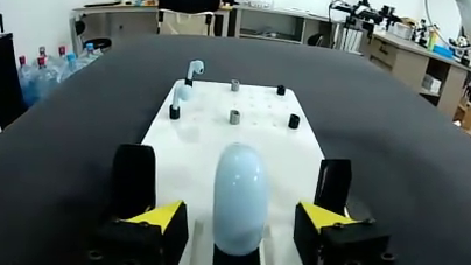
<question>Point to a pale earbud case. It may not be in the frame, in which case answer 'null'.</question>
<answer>(239, 188)</answer>
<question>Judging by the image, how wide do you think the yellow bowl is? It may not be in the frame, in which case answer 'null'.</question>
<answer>null</answer>
